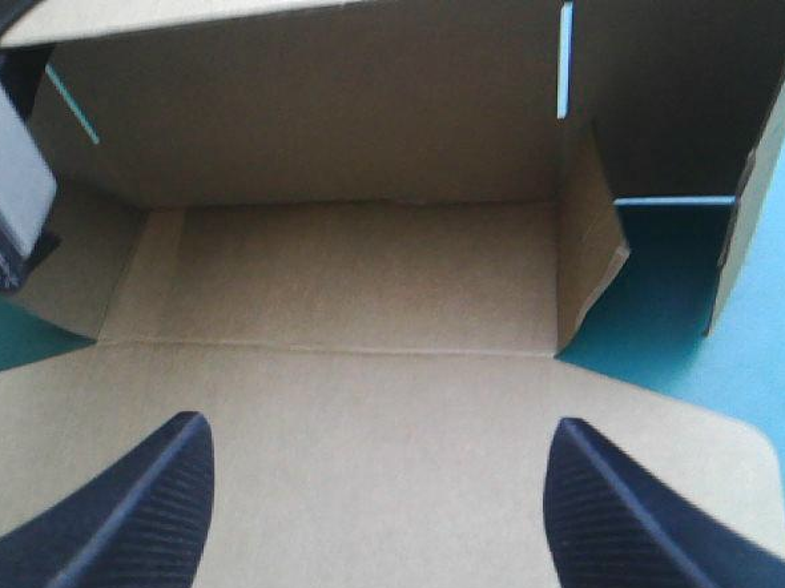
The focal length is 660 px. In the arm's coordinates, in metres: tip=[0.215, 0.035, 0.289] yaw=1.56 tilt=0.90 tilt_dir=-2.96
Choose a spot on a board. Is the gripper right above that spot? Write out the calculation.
Board: at (362, 280)
Where the gripper would land: (476, 586)
Error right in the picture: about -0.057 m
Error up in the picture: about 0.167 m
Picture right, in the arm's axes = (cos(yaw), sin(yaw)) = (cos(1.56), sin(1.56)) = (0.011, 1.000)
Picture up, in the arm's axes = (-sin(yaw), cos(yaw)) = (-1.000, 0.011)
Move = error right * picture right + error up * picture up = -0.057 * (0.011, 1.000) + 0.167 * (-1.000, 0.011) = (-0.168, -0.055) m
Target = tip + move = (0.215, 0.035) + (-0.168, -0.055) = (0.047, -0.020) m
Distance to move = sqrt((-0.168)^2 + (-0.055)^2) = 0.177 m
Lined up (within 0.02 m)? 0.177 >= 0.02, so no
